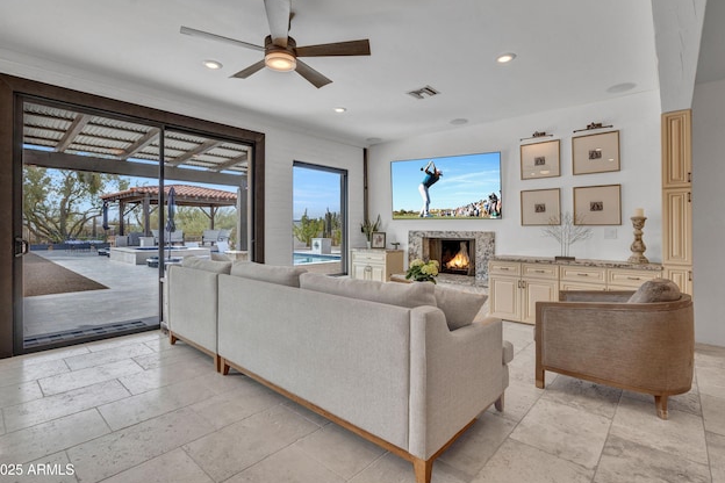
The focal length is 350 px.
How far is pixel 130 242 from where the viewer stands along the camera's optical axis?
13.8ft

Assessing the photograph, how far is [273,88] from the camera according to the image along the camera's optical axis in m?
4.03

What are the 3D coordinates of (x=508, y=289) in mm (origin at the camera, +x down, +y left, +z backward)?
(622, -1878, -4553)

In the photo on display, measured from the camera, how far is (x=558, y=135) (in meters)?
4.71

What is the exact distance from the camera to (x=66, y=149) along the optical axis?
3.69 m

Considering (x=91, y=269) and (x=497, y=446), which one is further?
(x=91, y=269)

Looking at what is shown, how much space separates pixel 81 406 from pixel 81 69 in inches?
125

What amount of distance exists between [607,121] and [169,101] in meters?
5.29

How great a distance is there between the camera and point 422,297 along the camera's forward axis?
177 cm

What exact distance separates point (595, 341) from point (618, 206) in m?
2.64

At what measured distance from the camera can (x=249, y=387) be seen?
266 cm

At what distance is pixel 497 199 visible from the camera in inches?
206

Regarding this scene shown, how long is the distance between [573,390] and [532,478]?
1.25m

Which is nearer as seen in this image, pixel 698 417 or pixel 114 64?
pixel 698 417

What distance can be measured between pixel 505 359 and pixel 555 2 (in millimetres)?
2492

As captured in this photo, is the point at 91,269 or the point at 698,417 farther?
the point at 91,269

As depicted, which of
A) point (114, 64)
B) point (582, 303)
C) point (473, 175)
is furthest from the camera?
point (473, 175)

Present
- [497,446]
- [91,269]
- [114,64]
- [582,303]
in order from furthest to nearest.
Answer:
[91,269], [114,64], [582,303], [497,446]

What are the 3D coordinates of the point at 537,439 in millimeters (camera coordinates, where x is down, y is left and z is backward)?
(1110, -980, -1974)

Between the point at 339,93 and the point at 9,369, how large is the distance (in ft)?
13.4

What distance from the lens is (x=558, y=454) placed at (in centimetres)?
183

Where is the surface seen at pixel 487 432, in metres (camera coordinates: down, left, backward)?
(1.11, -0.73, -2.05)

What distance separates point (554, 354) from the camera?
8.56ft
